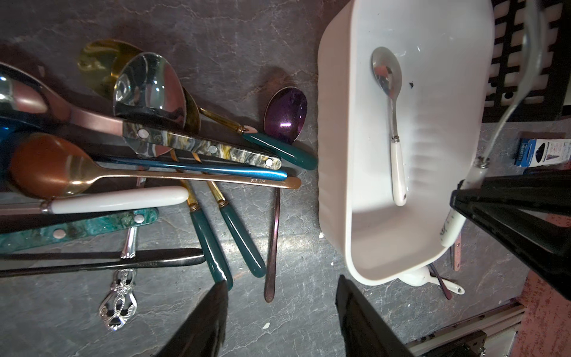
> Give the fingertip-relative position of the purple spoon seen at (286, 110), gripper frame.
0.2 cm right / 5.9 cm up / 10.9 cm forward
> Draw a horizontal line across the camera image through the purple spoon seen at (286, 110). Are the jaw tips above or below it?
below
